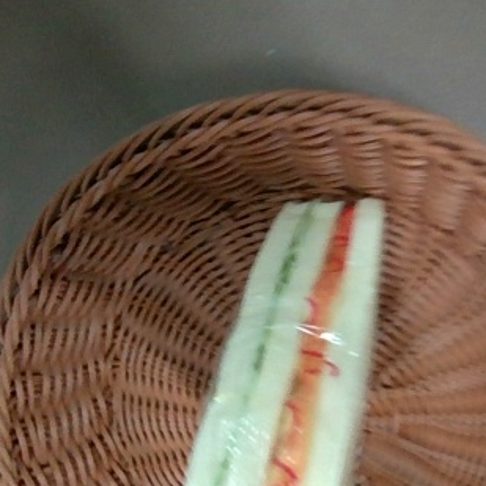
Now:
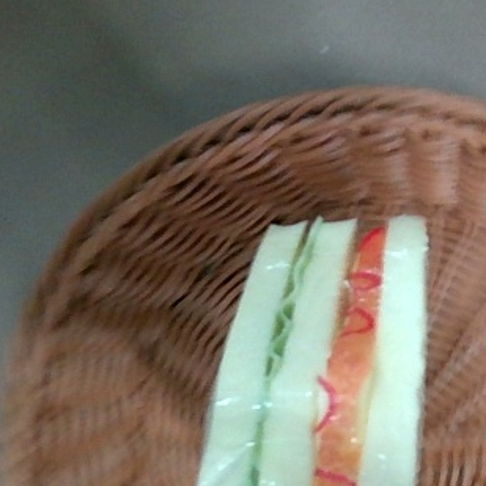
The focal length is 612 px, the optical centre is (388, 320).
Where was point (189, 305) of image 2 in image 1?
[150, 280]
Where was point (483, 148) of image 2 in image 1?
[401, 144]
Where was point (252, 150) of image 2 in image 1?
[202, 143]
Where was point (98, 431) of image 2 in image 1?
[68, 392]
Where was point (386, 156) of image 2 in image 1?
[317, 149]
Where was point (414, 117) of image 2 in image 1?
[340, 116]
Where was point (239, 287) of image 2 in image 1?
[194, 263]
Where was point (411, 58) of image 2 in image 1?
[345, 62]
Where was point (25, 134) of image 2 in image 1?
out of view
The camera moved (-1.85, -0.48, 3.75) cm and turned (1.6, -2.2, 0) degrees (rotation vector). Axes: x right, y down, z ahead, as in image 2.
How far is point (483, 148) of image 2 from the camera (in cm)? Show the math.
Match in image 1: (401, 144)
Lens distortion: small
Without the rotation = (401, 144) rotated by (-1.6, 2.2, 0) degrees = (424, 162)
Disparity in x = 424 - 483 = -59 px
Pixels from centre = 424 - 388 = 36 px
Depth = (focal length * move right - pixels from centre * move ahead) / disparity = (612 * (-1.85) - 36 * 3.75) / (-59) = (-1132.2 - 135) / (-59) = -1267.2 / (-59) = 21.5 cm
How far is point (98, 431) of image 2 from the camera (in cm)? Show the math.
Match in image 1: (68, 392)
Lens distortion: small
Without the rotation = (68, 392) rotated by (-1.6, 2.2, 0) degrees = (96, 408)
Disparity in y = 408 - 431 = -23 px
Pixels from centre = 408 - 320 = 88 px
Depth = (focal length * move down - pixels from centre * move ahead) / disparity = (612 * (-0.48) - 88 * 3.75) / (-23) = (-293.76 - 330) / (-23) = -623.76 / (-23) = 27.1 cm
